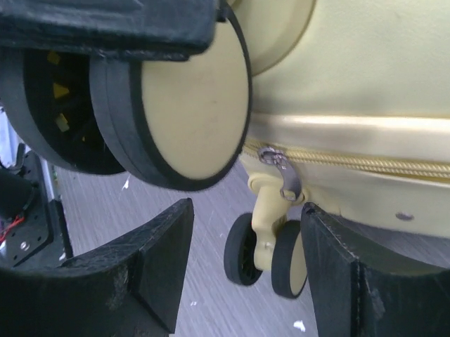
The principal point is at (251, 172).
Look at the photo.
Q1. How far is the twin caster wheel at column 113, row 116 from the closed-fingertip point along each camera axis (x right, y down, z forward)? Report x, y, z in mm, measured from the fingertips.
A1. (-27, -30, -84)

Q2. Give the vector from the gripper fingertips to the luggage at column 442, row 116 in mm, in the camera frame with x right, y down, z forward.
A2. (74, -39, -37)

